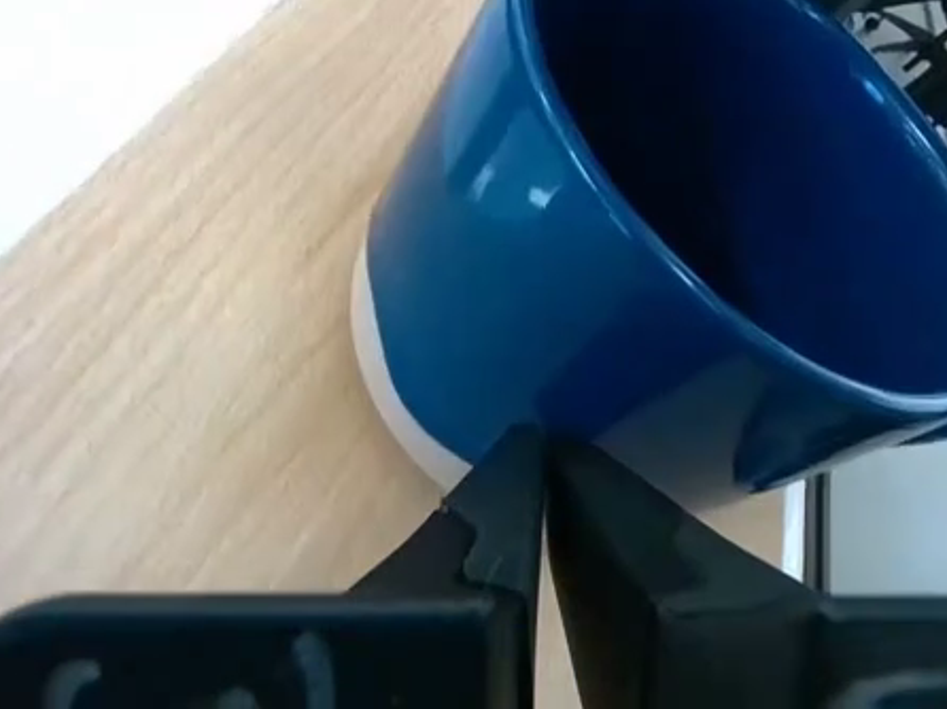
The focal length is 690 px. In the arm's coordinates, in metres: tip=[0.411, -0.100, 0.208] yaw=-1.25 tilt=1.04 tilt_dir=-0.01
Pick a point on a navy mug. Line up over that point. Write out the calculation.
Navy mug: pixel (672, 338)
Going straight down, the gripper lands at: (545, 453)
Error right in the picture ≈ -0.003 m
Error up in the picture ≈ 0.002 m
Picture right, in the arm's axes = (cos(yaw), sin(yaw)) = (cos(-1.25), sin(-1.25)) = (0.315, -0.949)
Picture up, in the arm's axes = (-sin(yaw), cos(yaw)) = (0.949, 0.315)
Move = error right × picture right + error up × picture up = -0.003 × (0.315, -0.949) + 0.002 × (0.949, 0.315) = (0.001, 0.003) m
Goal = tip + move = (0.411, -0.100) + (0.001, 0.003) = (0.412, -0.097) m
Distance to move = √(0.001² + 0.003²) = 0.003 m
Lined up before moving (within 0.02 m)? 0.003 < 0.02, so yes
